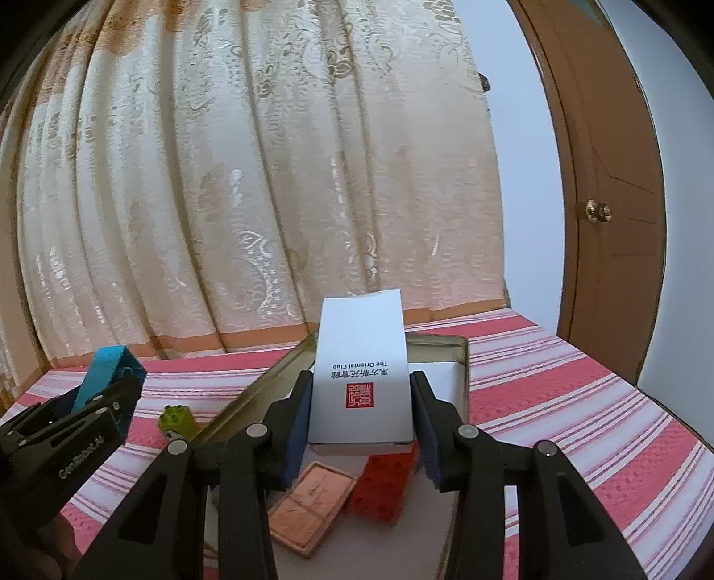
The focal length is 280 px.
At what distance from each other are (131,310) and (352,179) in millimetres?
452

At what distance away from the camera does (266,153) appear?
0.362m

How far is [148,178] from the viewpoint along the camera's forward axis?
30.1cm

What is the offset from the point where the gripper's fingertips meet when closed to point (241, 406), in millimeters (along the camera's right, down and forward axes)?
(-112, 56, 99)

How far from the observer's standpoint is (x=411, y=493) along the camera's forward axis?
167mm

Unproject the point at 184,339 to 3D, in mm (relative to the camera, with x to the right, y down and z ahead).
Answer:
(-313, 57, 416)

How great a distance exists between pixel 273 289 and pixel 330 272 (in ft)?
0.305

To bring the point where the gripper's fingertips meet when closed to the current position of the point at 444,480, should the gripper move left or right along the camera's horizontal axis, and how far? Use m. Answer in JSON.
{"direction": "right", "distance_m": 0.022}

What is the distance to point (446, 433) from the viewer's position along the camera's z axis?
0.247ft

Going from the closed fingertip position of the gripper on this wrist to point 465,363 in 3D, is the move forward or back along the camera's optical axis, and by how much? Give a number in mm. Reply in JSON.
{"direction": "forward", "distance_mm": 152}

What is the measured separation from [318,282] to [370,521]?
34.4cm

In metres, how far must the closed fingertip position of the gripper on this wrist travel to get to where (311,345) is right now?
0.230

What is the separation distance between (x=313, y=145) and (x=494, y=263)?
358 millimetres

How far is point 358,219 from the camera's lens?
0.389 meters

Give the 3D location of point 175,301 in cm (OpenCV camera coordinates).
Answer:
(-30.9, -0.9, 38.6)

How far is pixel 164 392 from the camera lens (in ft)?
1.039

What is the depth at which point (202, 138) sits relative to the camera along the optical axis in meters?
0.309

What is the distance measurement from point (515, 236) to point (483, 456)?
57.4cm

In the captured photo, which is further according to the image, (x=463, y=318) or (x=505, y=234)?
(x=505, y=234)

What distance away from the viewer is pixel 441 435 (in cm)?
7.5

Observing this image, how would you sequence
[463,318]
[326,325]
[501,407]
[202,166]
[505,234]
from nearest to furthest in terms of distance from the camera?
[326,325]
[501,407]
[202,166]
[463,318]
[505,234]

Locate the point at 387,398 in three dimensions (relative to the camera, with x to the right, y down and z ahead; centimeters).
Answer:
(1.1, 3.5, 10.2)

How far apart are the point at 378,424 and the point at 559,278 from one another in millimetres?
685

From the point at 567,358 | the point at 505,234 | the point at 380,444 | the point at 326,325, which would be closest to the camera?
the point at 380,444

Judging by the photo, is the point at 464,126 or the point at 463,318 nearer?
the point at 464,126

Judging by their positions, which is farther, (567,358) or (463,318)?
(463,318)

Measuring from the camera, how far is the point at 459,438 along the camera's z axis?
72 mm
